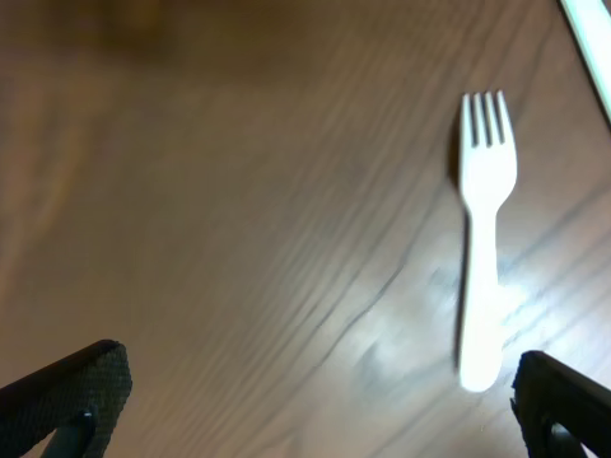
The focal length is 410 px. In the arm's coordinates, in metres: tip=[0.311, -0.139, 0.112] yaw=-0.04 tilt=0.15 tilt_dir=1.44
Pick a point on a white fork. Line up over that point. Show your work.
White fork: pixel (488, 152)
Where the gripper would land: (316, 230)
Offset right in the picture ≈ 0.078 m
Offset up in the picture ≈ 0.041 m
Picture right, in the arm's axes = (cos(yaw), sin(yaw)) = (cos(-0.04), sin(-0.04)) = (0.999, -0.040)
Picture up, in the arm's axes = (-sin(yaw), cos(yaw)) = (0.040, 0.999)
Move = offset right × picture right + offset up × picture up = 0.078 × (0.999, -0.040) + 0.041 × (0.040, 0.999) = (0.080, 0.038) m
Goal = tip + move = (0.311, -0.139) + (0.080, 0.038) = (0.391, -0.101) m
Length of the move = √(0.080² + 0.038²) = 0.089 m
Lined up to begin with (within 0.02 m)? 0.089 ≥ 0.02, so no
